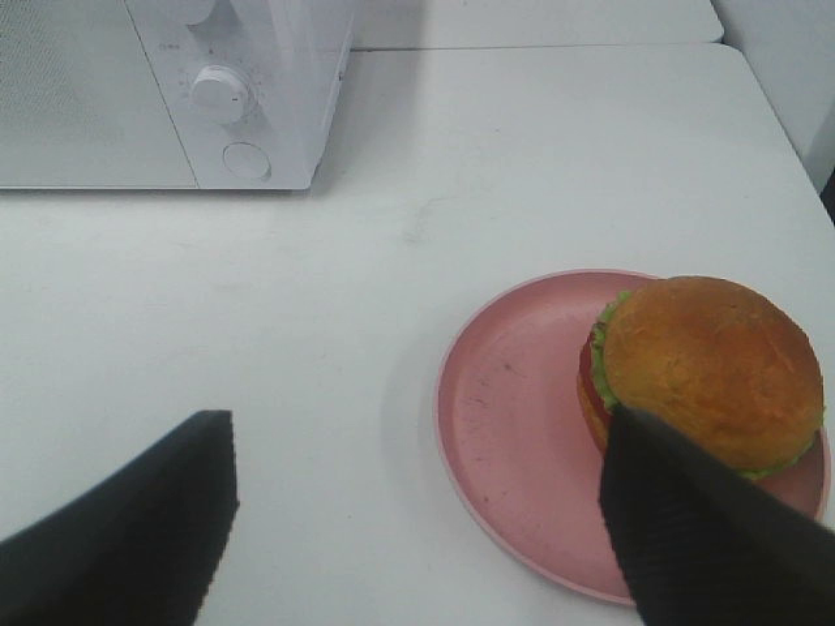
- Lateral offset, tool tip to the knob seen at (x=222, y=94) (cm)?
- Left 12.5 centimetres
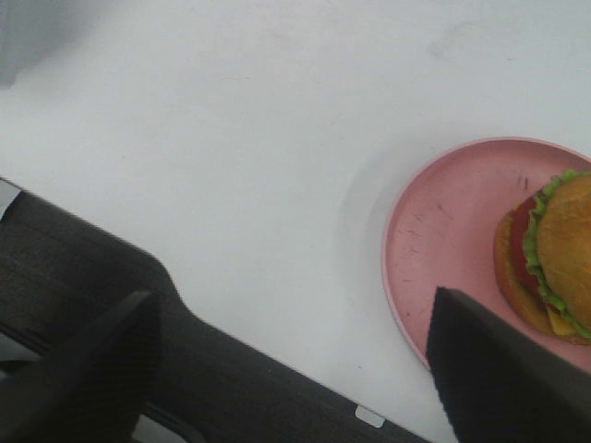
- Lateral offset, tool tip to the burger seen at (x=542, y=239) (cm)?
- Right 15.4 centimetres
